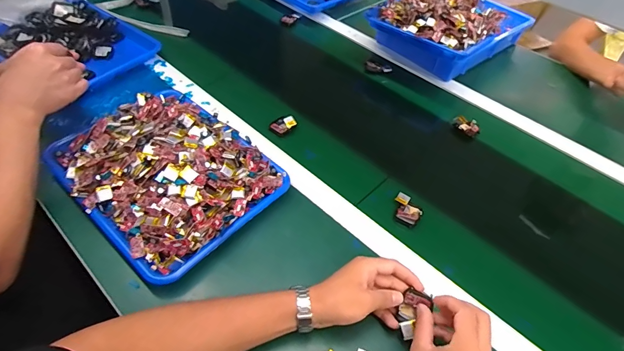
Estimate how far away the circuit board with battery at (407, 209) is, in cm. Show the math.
Opposite edges: (394, 199), (422, 215)
True span: about 5.2 cm
Apparent span = sqrt((422 - 394)^2 + (215 - 199)^2) = 32 px
Focal length: about 370 px
Depth = focal length * true span / apparent span = 370 * 5.2 / 32 = 60.1 cm
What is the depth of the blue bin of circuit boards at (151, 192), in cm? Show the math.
Opposite edges: (117, 108), (228, 238)
True span: about 26.4 cm
Apparent span = sqrt((228 - 117)^2 + (238 - 108)^2) = 171 px
Depth = focal length * true span / apparent span = 370 * 26.4 / 171 = 57.1 cm
